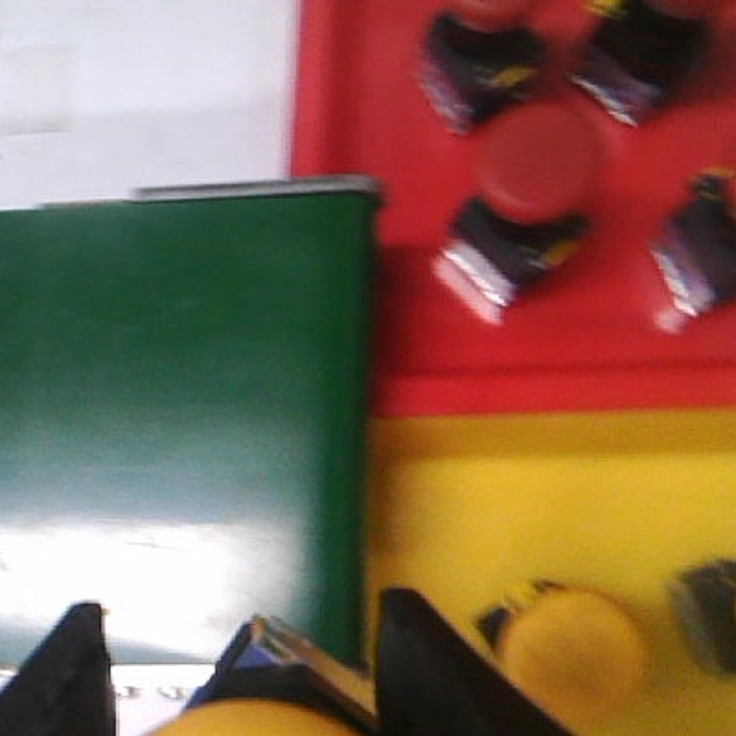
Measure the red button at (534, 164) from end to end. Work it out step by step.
Actual size ≈ 3.4 cm
Edge pixels: (479, 164), (598, 164)
Size in the image = 598 − 479 = 119 px
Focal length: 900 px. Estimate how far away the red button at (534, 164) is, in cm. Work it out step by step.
Distance = focal length × actual size / size in the image = 900 × 3.4 / 119 = 25.7 cm
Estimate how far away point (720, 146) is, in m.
0.337
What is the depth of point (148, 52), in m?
0.385
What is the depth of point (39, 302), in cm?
29.3
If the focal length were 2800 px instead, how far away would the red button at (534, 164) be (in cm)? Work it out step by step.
Distance = focal length × actual size / size in the image = 2800 × 3.4 / 119 = 80.0 cm
